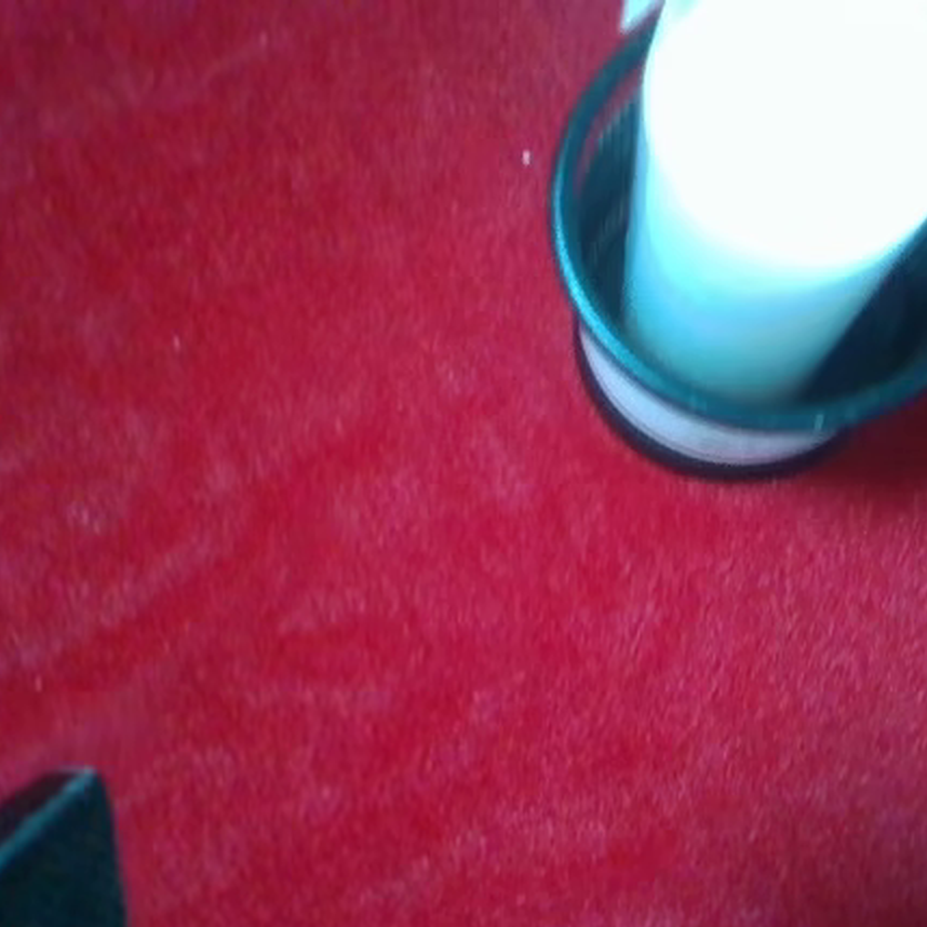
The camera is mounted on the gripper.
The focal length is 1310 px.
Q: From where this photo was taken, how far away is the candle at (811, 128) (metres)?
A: 0.192
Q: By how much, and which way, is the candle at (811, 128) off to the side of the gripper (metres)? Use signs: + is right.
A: +0.031
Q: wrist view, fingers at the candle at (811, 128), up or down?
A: up
